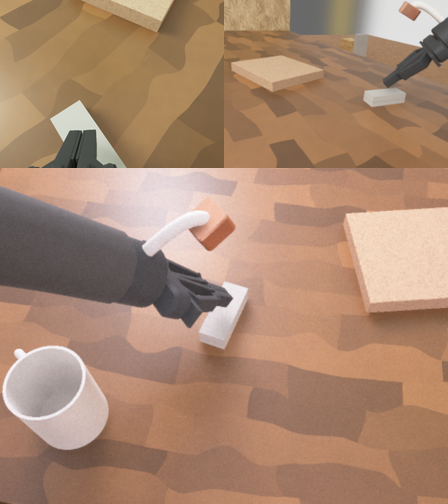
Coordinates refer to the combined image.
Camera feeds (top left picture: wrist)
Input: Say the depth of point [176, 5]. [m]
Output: Point [176, 5] has a depth from the camera of 0.284 meters.
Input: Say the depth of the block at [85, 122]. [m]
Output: The block at [85, 122] has a depth from the camera of 0.162 meters.
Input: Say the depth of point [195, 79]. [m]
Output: Point [195, 79] has a depth from the camera of 0.219 meters.
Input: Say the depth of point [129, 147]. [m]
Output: Point [129, 147] has a depth from the camera of 0.176 meters.
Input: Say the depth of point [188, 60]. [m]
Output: Point [188, 60] has a depth from the camera of 0.233 meters.
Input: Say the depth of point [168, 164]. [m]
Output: Point [168, 164] has a depth from the camera of 0.171 meters.
